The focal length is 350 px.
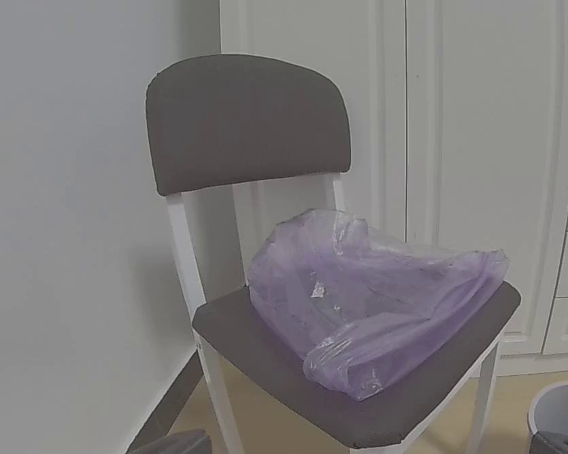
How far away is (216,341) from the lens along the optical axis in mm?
447

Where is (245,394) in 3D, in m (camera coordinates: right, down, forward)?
(-0.122, 0.465, 0.942)

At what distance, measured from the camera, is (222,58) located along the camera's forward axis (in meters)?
0.539

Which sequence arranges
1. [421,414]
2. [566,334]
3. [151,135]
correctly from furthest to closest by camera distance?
[566,334] > [151,135] > [421,414]

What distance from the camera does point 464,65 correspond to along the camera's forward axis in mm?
640

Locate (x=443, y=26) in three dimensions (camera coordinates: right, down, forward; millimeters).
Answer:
(305, -426, 630)

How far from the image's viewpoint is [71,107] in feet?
2.068

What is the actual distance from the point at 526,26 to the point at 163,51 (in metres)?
0.882

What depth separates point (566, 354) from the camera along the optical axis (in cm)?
74.3

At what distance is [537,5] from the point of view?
560 millimetres

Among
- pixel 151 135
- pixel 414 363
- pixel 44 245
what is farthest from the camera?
pixel 44 245

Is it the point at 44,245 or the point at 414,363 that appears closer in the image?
the point at 414,363

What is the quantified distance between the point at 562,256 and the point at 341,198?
1.856 feet

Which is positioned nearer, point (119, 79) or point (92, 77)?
point (92, 77)

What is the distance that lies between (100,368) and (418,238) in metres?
0.733

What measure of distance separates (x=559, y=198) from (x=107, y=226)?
0.997 m

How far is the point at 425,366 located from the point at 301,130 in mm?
453

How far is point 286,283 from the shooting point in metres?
0.425

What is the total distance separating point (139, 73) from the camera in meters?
0.826

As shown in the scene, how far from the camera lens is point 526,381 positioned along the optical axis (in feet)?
2.530

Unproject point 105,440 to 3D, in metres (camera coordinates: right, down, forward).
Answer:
(-0.384, 0.412, 0.625)

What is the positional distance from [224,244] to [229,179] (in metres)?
0.675

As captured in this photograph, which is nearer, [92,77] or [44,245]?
[44,245]
